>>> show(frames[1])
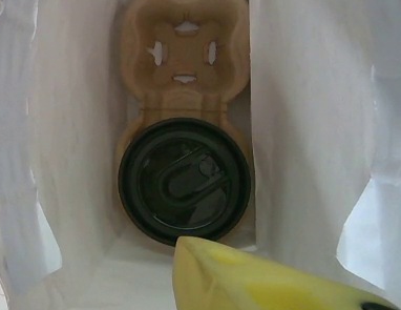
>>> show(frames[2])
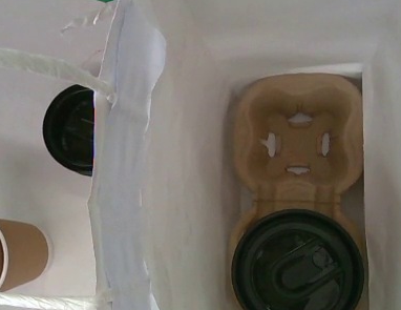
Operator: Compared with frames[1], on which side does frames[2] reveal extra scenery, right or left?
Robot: left
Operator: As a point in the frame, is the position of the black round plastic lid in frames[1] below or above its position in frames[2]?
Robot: above
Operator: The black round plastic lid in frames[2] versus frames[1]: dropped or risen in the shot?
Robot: dropped
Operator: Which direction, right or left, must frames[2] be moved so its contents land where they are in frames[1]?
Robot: left
